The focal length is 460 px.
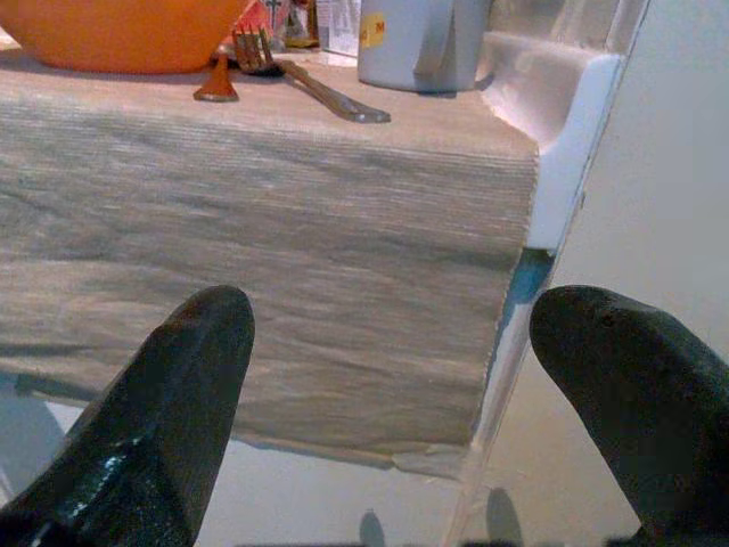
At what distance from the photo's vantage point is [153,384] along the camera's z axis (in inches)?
2.47

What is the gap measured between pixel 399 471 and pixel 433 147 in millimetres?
178

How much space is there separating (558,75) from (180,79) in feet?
0.587

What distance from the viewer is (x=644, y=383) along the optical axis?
70 millimetres

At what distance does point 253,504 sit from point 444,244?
231mm

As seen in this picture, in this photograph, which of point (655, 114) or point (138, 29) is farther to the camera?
point (138, 29)

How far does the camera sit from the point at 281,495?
289 millimetres

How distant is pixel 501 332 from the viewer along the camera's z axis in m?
0.190

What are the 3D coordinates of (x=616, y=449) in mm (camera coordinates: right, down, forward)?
(43, 30, 79)

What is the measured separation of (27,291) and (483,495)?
250 millimetres

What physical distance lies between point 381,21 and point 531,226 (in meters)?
0.160

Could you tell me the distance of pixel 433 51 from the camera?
246mm

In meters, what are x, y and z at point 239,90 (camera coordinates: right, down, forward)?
(-0.059, -0.086, 0.213)

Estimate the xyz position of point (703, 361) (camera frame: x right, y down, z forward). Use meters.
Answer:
(0.048, 0.012, 0.065)

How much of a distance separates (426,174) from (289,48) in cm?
39.6

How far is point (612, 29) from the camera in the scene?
143 mm

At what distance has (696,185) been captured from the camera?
147mm

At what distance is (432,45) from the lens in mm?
245

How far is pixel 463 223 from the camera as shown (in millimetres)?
167

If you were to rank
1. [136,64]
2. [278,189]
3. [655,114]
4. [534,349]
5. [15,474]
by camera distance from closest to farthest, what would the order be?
1. [534,349]
2. [655,114]
3. [278,189]
4. [136,64]
5. [15,474]

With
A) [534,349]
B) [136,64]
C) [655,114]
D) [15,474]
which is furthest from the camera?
[15,474]

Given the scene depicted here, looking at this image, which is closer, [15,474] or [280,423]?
[280,423]
